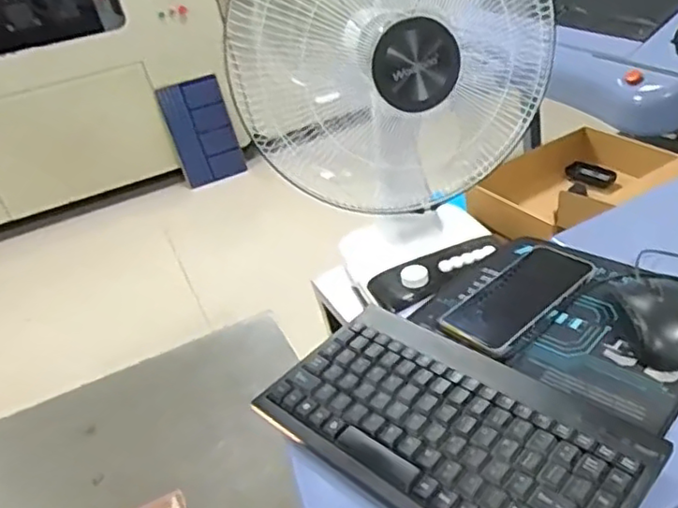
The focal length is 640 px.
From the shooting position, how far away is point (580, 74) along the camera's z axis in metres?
1.574

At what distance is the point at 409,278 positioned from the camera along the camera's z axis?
42.19 inches

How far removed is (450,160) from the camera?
105.2cm

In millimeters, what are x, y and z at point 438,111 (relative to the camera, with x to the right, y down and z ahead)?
(163, -229, 1007)

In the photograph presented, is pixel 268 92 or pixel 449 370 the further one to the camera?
pixel 268 92

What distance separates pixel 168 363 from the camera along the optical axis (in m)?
1.110

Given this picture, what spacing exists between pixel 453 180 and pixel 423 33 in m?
0.279

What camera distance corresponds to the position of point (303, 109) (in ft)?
3.148

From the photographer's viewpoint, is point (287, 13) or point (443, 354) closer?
point (443, 354)

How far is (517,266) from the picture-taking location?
64.3cm

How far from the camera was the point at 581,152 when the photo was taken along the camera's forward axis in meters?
1.462

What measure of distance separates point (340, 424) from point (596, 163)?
118.3 centimetres

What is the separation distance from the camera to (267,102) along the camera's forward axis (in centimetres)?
92.5

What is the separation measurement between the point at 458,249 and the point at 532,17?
0.403 meters

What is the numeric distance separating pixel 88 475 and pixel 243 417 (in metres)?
0.288

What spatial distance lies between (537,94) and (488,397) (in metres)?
0.679

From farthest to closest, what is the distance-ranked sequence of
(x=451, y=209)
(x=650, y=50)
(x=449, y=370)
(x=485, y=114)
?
(x=650, y=50) > (x=451, y=209) > (x=485, y=114) > (x=449, y=370)

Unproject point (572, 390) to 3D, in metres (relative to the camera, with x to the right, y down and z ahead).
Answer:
(0.189, 0.110, 0.492)

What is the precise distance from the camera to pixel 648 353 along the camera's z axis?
500mm

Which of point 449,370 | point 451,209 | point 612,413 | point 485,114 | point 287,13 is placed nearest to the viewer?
point 612,413

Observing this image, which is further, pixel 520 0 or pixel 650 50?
pixel 650 50

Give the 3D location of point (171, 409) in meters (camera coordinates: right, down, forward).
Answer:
(-0.262, 0.250, 1.074)

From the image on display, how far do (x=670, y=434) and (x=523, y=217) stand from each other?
0.930 meters
